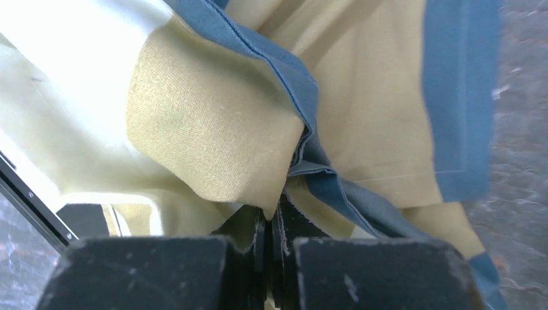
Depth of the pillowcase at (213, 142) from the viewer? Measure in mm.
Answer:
The pillowcase at (213, 142) has a depth from the camera of 84 mm.
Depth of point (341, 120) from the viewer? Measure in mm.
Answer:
Point (341, 120) has a depth from the camera of 198 mm.
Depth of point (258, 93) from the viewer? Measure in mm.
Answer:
Point (258, 93) has a depth from the camera of 94 mm.
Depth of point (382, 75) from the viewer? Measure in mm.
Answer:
Point (382, 75) has a depth from the camera of 197 mm.
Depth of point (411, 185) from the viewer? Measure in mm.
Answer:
Point (411, 185) has a depth from the camera of 209 mm.
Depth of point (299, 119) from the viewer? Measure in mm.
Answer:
Point (299, 119) has a depth from the camera of 101 mm.
